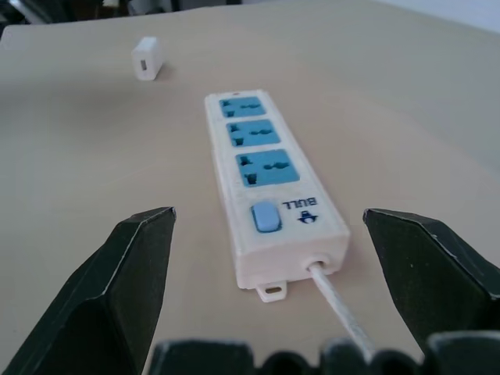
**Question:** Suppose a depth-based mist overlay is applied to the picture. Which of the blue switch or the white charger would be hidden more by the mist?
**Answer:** the white charger

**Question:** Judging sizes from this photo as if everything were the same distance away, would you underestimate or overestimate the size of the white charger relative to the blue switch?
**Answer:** underestimate

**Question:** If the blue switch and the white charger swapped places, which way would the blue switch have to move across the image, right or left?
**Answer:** left

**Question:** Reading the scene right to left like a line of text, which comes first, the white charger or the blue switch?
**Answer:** the blue switch

